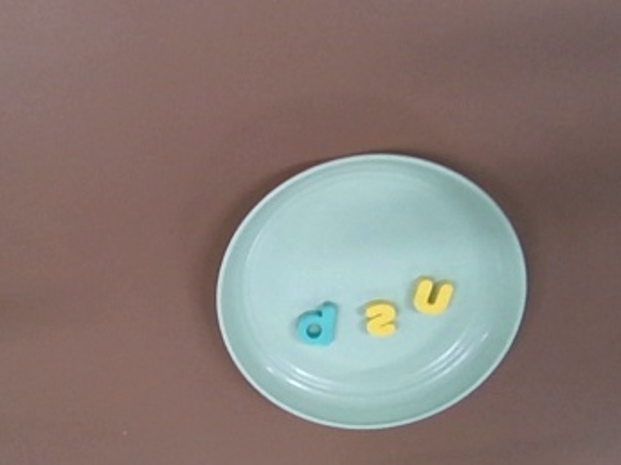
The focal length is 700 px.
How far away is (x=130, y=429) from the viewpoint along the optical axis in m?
0.517

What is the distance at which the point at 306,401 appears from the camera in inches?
19.49

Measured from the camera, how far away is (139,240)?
46.3 centimetres

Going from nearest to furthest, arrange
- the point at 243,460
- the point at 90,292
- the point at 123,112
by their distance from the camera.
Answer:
the point at 123,112 < the point at 90,292 < the point at 243,460

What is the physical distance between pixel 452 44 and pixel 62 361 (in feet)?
1.121

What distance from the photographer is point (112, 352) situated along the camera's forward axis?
0.492 meters

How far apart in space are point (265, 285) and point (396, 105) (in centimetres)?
14.4

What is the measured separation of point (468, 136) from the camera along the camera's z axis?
0.451 meters

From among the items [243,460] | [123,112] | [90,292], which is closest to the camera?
[123,112]

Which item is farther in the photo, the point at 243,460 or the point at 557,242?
the point at 243,460

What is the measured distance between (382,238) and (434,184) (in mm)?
49

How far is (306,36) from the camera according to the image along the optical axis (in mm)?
423

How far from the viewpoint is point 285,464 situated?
53.4 centimetres

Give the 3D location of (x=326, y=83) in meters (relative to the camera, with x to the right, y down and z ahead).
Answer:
(0.009, -0.090, 0.434)

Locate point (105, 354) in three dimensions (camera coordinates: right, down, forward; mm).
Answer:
(-150, 89, 492)

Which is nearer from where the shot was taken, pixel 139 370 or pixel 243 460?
pixel 139 370

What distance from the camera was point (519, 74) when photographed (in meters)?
0.439

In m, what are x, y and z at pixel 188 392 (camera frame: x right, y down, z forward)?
(-0.091, 0.119, 0.507)

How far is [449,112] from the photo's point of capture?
445 millimetres

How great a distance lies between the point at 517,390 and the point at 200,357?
0.228 meters

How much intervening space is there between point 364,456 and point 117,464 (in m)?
0.192

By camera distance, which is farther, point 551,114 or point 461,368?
point 461,368

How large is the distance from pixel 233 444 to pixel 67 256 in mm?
192
